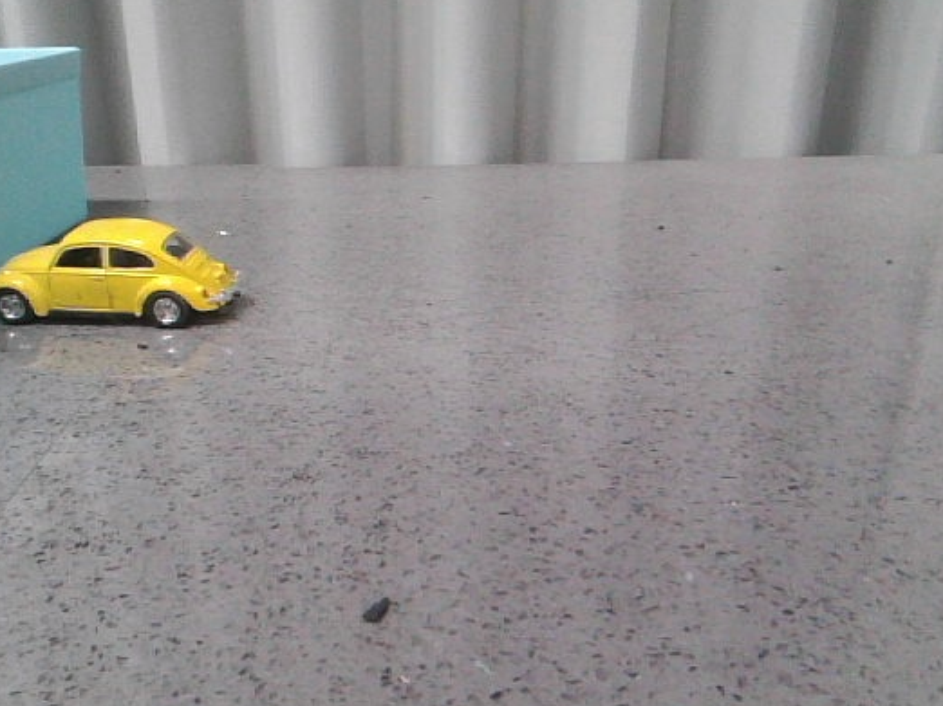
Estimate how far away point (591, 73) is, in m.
0.70
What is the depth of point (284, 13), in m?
0.68
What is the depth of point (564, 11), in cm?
72.2
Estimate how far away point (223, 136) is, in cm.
75.8
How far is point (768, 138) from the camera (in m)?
0.71
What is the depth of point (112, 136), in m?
0.81
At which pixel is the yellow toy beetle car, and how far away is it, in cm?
(149, 268), 37.9 cm
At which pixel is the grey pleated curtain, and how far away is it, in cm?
(188, 55), 71.4 cm
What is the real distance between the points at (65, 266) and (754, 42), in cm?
57.5
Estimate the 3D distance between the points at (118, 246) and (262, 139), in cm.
45.1
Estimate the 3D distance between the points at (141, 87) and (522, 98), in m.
0.32
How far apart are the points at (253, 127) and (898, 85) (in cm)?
53.8
